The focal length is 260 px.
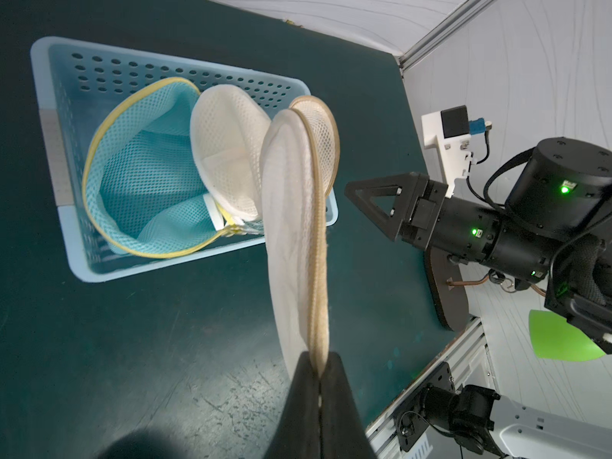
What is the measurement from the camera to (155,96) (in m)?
0.26

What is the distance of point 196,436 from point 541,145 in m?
0.45

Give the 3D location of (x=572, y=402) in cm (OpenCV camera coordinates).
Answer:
(62.0, 37.5, 57.4)

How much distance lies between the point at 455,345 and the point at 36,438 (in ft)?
2.39

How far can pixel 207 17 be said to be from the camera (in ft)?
1.33

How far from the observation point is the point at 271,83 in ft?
1.20

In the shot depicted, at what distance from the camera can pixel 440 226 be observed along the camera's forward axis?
0.24 metres

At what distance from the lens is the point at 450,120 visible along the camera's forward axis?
246 millimetres

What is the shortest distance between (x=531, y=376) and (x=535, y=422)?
0.35 metres

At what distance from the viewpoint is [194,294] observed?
0.34 metres

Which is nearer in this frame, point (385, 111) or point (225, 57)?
point (225, 57)

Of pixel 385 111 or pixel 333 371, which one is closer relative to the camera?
pixel 333 371

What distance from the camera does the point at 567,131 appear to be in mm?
491

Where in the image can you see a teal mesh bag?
(137, 191)

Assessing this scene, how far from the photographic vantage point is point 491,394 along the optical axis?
444 millimetres

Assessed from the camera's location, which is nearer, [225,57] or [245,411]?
[245,411]

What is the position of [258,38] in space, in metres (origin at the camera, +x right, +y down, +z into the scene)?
(-0.082, -0.318, 0.454)

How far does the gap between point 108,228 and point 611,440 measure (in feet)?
2.03
